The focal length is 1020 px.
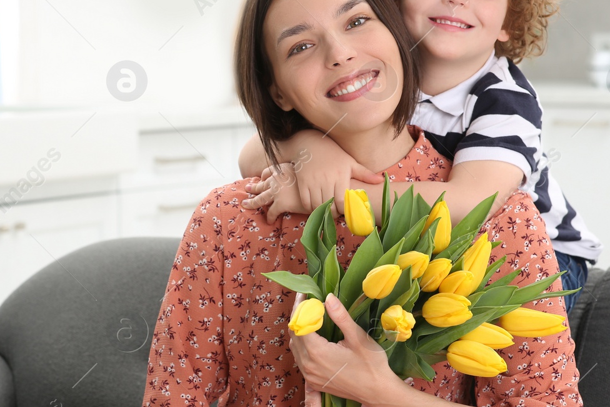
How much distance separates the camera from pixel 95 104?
356 centimetres

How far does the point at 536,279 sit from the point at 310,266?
11.0 inches

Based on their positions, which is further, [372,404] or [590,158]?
[590,158]

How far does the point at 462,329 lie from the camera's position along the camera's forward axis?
1.03 metres

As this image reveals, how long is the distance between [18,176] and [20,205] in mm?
104

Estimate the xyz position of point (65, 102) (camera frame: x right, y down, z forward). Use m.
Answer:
(-0.84, -0.35, 3.53)

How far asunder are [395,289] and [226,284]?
32 cm

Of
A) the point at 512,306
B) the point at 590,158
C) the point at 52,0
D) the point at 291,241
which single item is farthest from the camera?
the point at 590,158

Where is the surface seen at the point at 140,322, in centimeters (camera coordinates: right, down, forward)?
(-28, 20, 173)

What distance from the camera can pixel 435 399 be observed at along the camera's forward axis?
3.70ft

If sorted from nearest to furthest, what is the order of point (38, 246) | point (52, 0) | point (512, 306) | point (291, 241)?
1. point (512, 306)
2. point (291, 241)
3. point (38, 246)
4. point (52, 0)

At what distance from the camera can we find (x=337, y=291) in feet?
3.55

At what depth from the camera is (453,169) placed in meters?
1.27

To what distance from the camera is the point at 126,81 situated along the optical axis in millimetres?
3713

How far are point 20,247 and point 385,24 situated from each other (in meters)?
1.88

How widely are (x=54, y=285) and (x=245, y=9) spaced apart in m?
0.75

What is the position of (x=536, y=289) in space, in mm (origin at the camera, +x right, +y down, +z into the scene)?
(235, 88, 1051)

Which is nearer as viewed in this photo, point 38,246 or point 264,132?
point 264,132

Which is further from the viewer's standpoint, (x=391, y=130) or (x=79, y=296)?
(x=79, y=296)

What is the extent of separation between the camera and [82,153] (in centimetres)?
287

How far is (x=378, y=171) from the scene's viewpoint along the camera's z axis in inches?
51.1

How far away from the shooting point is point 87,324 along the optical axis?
1.73 meters

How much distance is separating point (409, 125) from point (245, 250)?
27 centimetres
